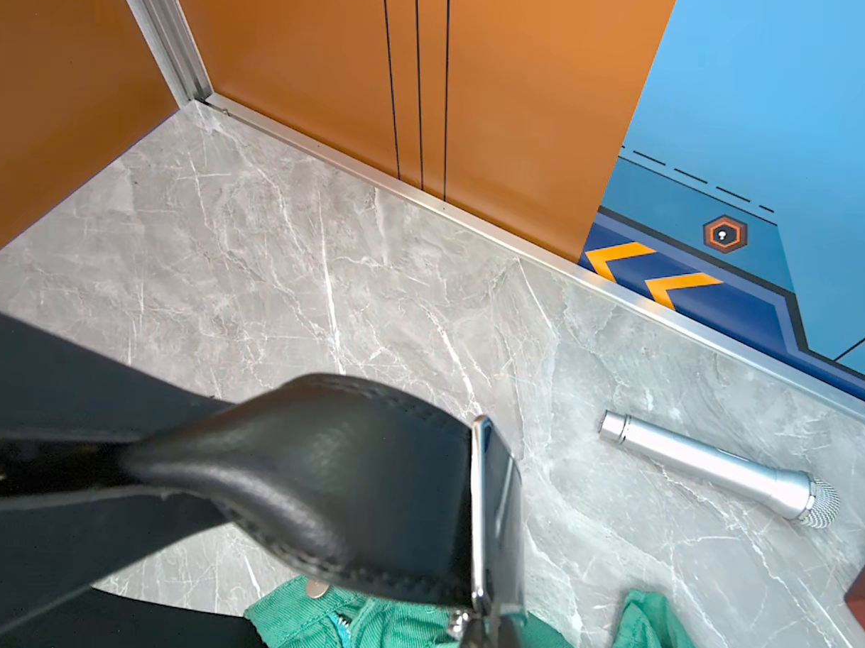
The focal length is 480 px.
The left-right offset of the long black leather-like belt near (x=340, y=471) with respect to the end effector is 3 cm left.
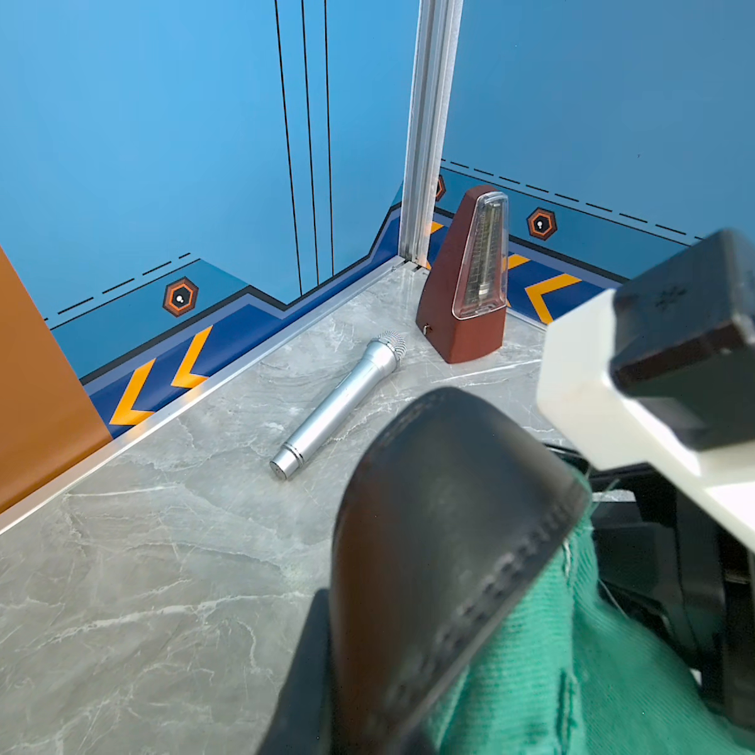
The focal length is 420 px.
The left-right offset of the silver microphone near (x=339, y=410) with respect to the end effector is 1 cm left.
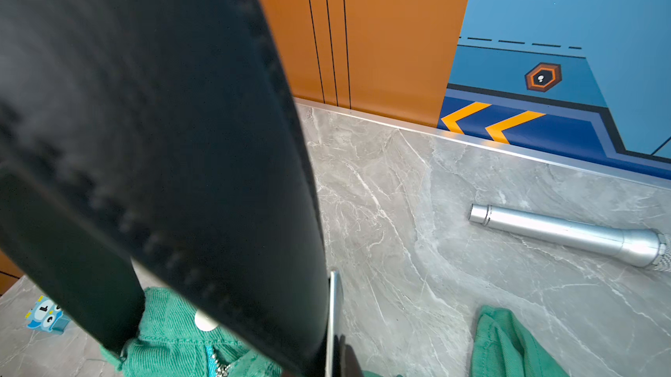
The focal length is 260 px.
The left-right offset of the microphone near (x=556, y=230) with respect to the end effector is 32 cm right.
